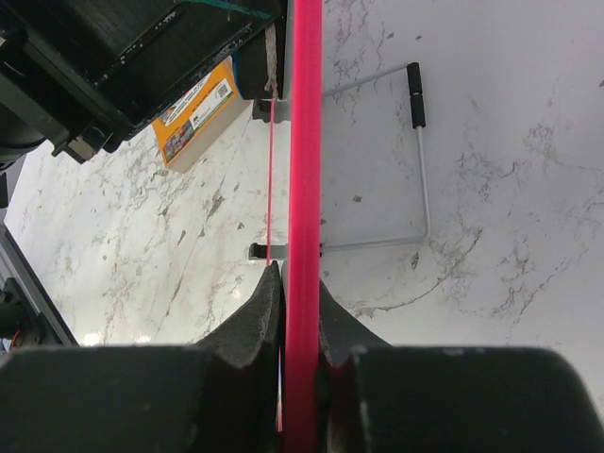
Of the spot at pixel (561, 35) and the spot at pixel (214, 23), the one sitting further away is the spot at pixel (561, 35).
Weighing the spot at pixel (406, 281) against the spot at pixel (71, 77) for camera distance, the nearer is the spot at pixel (71, 77).
From the look of it, the spot at pixel (373, 314) is 30.6cm from the camera.
Of the spot at pixel (140, 124) and the spot at pixel (136, 188), the one nearer the lens is the spot at pixel (140, 124).
